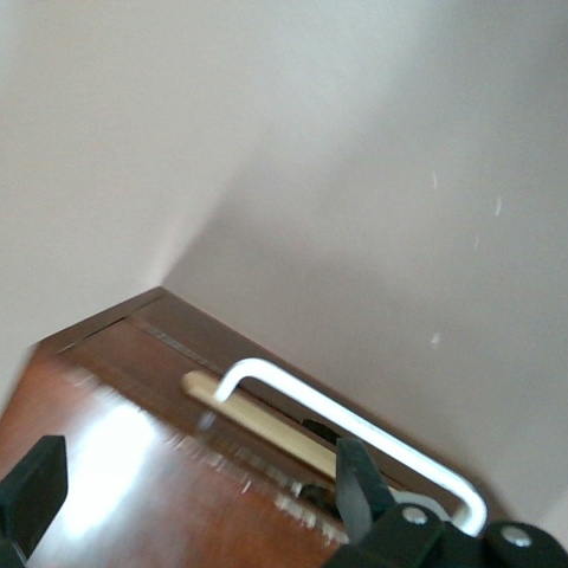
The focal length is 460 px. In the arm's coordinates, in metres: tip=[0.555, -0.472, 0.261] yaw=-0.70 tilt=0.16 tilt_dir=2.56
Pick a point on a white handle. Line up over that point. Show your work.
White handle: at (469, 520)
Where the gripper would land: (241, 373)
Error right in the picture ≈ 0.136 m
Error up in the picture ≈ -0.095 m
Picture right, in the arm's axes = (cos(yaw), sin(yaw)) = (cos(-0.70), sin(-0.70)) = (0.765, -0.644)
Picture up, in the arm's axes = (-sin(yaw), cos(yaw)) = (0.644, 0.765)
Move = error right × picture right + error up × picture up = 0.136 × (0.765, -0.644) + (-0.095) × (0.644, 0.765) = (0.043, -0.160) m
New position = tip + move = (0.555, -0.472) + (0.043, -0.160) = (0.598, -0.632) m
Length of the move = √(0.043² + (-0.160)²) = 0.166 m
Already lined up (within 0.02 m)? 0.166 ≥ 0.02, so no
